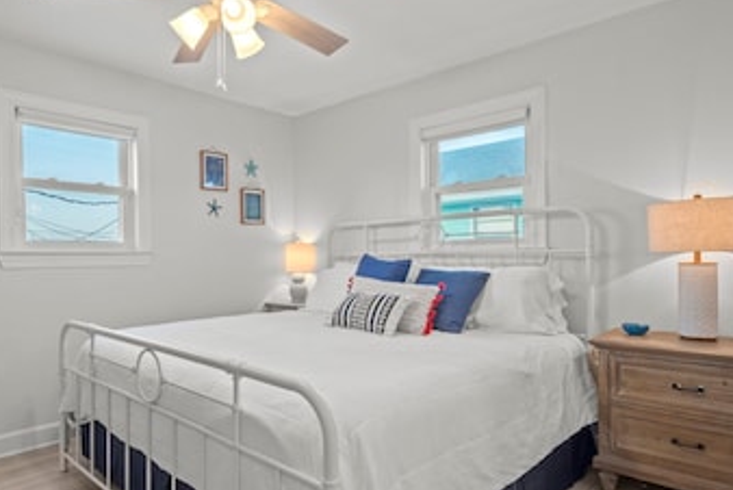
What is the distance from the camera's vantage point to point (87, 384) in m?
2.26

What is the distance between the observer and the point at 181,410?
168cm

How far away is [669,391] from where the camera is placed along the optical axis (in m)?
2.34

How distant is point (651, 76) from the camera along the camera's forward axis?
9.52 ft

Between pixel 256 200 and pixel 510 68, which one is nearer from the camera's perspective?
pixel 510 68

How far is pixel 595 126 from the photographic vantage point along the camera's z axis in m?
3.06

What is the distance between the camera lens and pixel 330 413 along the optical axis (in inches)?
47.1

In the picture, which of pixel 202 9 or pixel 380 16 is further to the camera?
pixel 380 16

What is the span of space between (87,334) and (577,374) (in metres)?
2.40

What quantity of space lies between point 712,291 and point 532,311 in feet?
2.44

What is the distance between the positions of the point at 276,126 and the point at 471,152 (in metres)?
1.73

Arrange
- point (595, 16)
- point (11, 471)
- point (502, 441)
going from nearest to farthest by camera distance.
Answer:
point (502, 441) < point (11, 471) < point (595, 16)

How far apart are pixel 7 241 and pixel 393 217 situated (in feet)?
8.26

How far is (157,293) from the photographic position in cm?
347

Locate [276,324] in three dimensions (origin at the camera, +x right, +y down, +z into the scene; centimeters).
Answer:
(-53, 46, 290)

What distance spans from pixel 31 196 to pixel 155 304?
3.45 feet

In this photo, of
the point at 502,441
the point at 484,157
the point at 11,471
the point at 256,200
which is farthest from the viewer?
the point at 256,200

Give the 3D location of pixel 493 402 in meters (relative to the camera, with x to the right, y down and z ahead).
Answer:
(0.43, 0.57, 1.92)

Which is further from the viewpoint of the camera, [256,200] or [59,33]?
[256,200]

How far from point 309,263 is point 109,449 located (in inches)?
88.6

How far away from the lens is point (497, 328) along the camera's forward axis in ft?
9.33

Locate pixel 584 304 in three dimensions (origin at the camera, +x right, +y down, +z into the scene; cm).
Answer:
(116, 34, 304)

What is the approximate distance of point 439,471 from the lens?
159 centimetres
